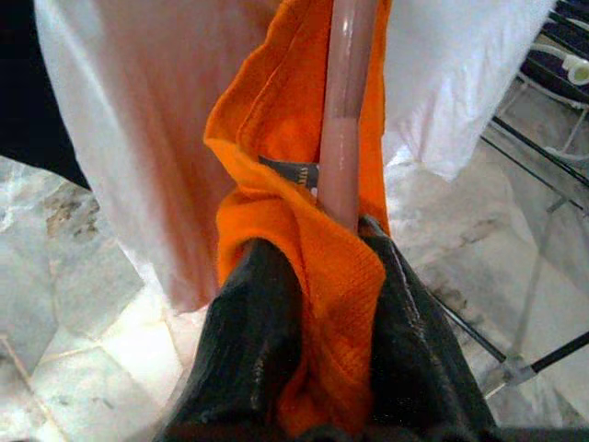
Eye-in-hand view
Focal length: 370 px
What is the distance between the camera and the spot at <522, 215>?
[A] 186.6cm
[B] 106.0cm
B

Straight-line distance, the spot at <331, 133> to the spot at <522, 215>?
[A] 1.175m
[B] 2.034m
A

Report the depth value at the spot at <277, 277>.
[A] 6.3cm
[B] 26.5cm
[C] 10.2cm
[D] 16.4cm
A

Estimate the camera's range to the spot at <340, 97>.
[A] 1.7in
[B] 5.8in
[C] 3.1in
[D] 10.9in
C

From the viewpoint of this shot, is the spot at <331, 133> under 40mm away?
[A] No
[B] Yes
A

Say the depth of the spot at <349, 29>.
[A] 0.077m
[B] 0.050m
A

